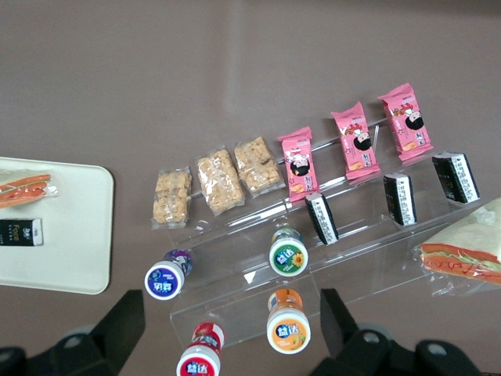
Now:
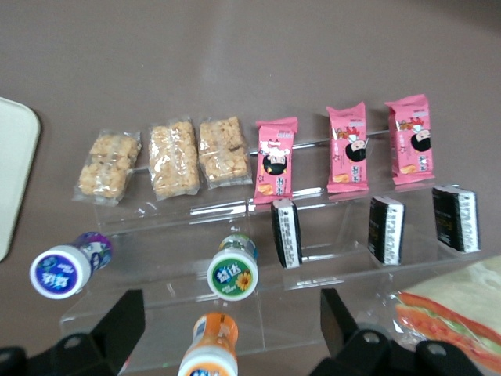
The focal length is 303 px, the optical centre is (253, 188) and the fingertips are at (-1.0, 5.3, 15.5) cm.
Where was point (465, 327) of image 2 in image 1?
[471, 258]
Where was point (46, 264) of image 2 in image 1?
[154, 276]
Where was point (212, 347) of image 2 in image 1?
[286, 308]
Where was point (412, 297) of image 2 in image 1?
[430, 245]
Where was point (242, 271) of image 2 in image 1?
[295, 252]
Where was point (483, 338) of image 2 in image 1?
[484, 261]
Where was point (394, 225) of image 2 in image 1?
[404, 193]
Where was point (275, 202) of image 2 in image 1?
[308, 196]
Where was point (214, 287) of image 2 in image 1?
[277, 268]
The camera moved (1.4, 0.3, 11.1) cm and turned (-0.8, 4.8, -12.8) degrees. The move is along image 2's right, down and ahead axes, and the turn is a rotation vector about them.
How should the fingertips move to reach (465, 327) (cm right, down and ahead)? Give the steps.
Match in image 1: (471, 258)
Lens distortion: small
With the camera's turn undone = (471, 258) rotated by (0.8, -4.8, 12.8) degrees = (415, 291)
Disparity in x = 415 - 465 = -50 px
Pixels from centre = 415 - 253 = 162 px
Depth = (focal length × move right - pixels from centre × move ahead) / disparity = (303 × 1.4 - 162 × 11.1) / (-50) = (424.2 - 1798.2) / (-50) = -1374 / (-50) = 27.5 cm
Right of the camera ≈ 19.4 cm
Down from the camera ≈ 12.9 cm
From the fingertips = (right, down, depth) - fingertips = (19.4, 12.9, 27.5) - (-1.0, 5.3, 15.5) = (20.4, 7.6, 12.0) cm
Would closing now pinch that exact spot? no
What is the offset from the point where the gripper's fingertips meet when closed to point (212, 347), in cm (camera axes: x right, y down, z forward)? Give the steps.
Match in image 1: (286, 308)
Lens distortion: small
With the camera's turn undone = (286, 308) rotated by (0.8, -4.8, 12.8) degrees = (234, 304)
Disparity in y = 304 - 347 = -43 px
Pixels from centre = 304 - 188 = 116 px
Depth = (focal length × move down - pixels from centre × move ahead) / disparity = (303 × 0.3 - 116 × 11.1) / (-43) = (90.9 - 1287.6) / (-43) = -1196.7 / (-43) = 27.8 cm
Right of the camera ≈ -3.9 cm
Down from the camera ≈ 14.7 cm
From the fingertips = (right, down, depth) - fingertips = (-3.9, 14.7, 27.8) - (-1.0, 5.3, 15.5) = (-2.9, 9.4, 12.3) cm
Would closing now pinch that exact spot? no
